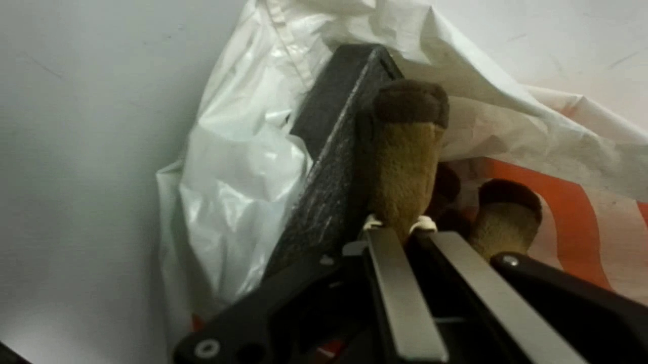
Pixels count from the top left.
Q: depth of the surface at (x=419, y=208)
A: It's about 5.5 in away.
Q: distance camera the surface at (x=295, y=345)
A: 4.0 in from the camera.
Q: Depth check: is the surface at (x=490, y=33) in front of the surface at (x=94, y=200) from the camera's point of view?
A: yes
